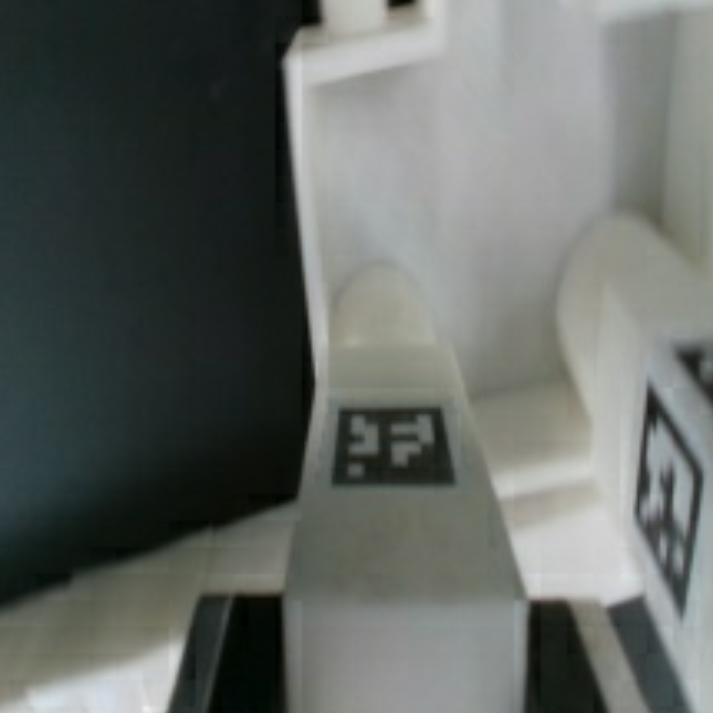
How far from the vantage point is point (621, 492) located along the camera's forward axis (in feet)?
0.413

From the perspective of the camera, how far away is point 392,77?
0.465 feet

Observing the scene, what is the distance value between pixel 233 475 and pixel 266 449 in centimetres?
1.2

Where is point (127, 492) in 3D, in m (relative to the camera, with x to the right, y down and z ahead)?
(-0.075, 0.025, 0.173)

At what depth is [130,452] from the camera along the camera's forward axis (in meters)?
0.169

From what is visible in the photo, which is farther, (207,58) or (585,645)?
(207,58)

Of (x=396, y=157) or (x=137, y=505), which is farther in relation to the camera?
(x=137, y=505)

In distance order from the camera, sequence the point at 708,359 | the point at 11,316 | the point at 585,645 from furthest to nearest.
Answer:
the point at 11,316 → the point at 708,359 → the point at 585,645

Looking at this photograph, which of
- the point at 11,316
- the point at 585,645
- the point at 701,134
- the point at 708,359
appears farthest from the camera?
the point at 11,316

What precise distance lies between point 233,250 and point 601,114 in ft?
0.348

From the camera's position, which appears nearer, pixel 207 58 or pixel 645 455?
pixel 645 455

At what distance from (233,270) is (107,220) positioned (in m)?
0.036

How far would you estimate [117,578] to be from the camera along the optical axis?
17.4cm

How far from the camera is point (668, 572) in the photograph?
106 mm

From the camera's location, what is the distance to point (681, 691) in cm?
19.9

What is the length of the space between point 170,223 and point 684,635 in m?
0.138

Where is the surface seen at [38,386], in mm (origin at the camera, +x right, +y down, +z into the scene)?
(-99, 5, 164)

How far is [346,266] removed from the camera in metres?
0.154

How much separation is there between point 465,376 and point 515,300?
0.065 feet

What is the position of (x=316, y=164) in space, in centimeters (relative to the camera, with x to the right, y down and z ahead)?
(-1.1, -3.0, 14.7)

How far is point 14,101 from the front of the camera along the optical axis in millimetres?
144

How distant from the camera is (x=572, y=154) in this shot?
0.482 feet
